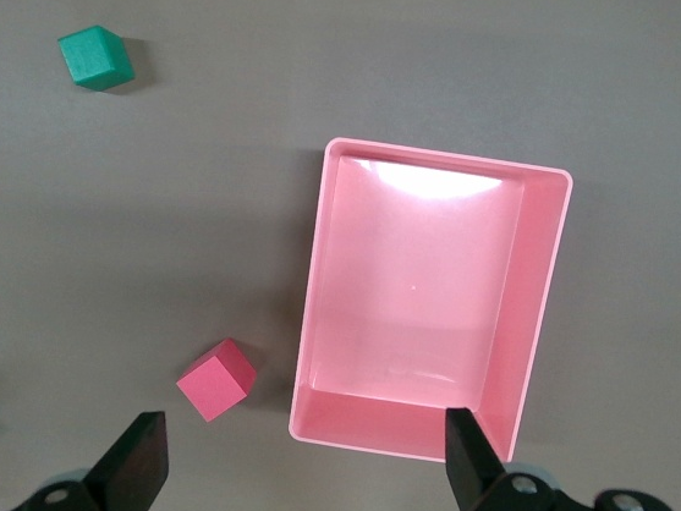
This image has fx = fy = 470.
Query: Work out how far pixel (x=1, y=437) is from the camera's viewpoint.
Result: approximately 635 millimeters
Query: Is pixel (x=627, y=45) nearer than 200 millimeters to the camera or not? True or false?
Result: false
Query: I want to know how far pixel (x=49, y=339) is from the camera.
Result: approximately 606 millimeters
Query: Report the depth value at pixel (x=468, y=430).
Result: approximately 132 millimeters
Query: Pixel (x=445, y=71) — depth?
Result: approximately 527 millimeters
